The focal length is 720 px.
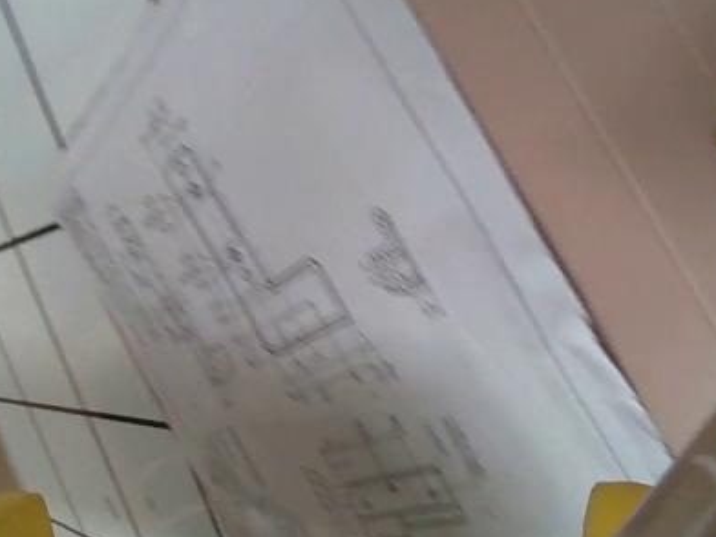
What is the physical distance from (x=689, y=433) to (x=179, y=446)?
0.226 meters

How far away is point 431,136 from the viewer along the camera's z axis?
0.529 feet

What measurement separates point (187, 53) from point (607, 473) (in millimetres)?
158

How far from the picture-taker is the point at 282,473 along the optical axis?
0.856 ft

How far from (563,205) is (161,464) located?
25.7 centimetres

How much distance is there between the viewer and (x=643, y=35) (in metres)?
0.125

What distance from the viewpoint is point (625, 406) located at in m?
0.154

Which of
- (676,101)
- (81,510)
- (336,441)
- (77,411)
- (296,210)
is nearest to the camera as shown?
(676,101)

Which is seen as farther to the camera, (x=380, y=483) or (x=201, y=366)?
(x=201, y=366)

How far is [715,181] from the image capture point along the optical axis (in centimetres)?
12.6

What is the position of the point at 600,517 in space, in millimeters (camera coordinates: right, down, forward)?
(30, 31, 91)

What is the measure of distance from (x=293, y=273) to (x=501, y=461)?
0.078 m

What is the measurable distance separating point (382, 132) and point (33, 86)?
18.5 centimetres

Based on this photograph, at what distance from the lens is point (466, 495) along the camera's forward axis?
0.649 feet

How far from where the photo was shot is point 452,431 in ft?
0.631

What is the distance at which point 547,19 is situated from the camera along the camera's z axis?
0.134 metres

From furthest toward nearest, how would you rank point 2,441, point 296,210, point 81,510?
point 2,441 > point 81,510 > point 296,210

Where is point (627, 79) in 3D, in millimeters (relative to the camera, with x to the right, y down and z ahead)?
(47, -33, 129)

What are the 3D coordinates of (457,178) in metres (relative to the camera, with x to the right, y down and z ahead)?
(0.022, -0.020, 0.161)

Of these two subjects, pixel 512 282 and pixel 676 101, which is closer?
pixel 676 101

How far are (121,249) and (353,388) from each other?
124 millimetres

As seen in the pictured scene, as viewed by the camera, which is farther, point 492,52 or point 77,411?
point 77,411

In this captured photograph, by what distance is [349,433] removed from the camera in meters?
0.224
